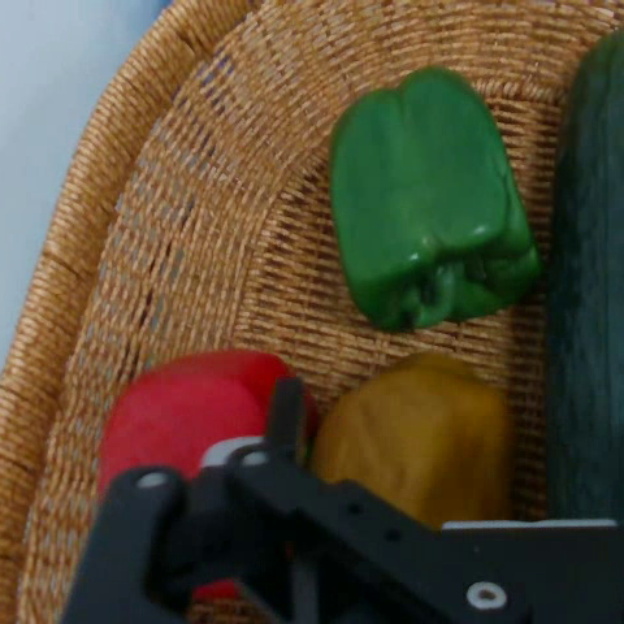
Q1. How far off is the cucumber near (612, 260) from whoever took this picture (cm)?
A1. About 24 centimeters from the camera.

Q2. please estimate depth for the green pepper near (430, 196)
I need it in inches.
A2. Roughly 10 inches from the viewpoint.

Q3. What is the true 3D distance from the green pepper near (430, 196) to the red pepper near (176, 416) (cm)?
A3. That's roughly 10 centimeters.

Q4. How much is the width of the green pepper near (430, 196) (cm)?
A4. roughly 6 centimeters

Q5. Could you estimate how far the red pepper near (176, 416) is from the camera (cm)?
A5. That's 24 centimeters.

